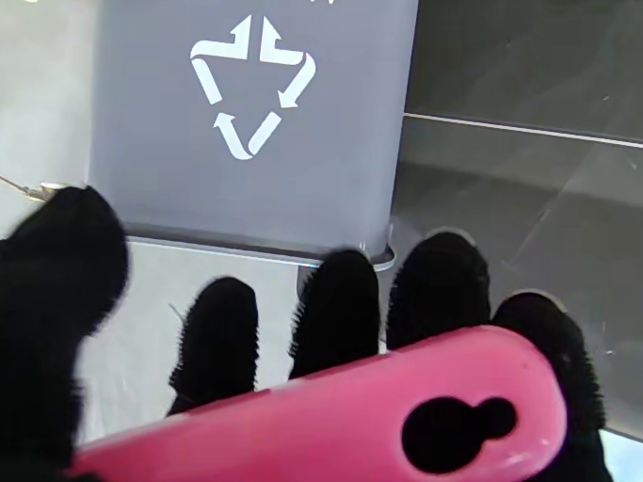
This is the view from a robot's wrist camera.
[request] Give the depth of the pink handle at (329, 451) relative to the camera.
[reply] 2.7 in
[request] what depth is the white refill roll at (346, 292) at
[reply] white refill roll not visible
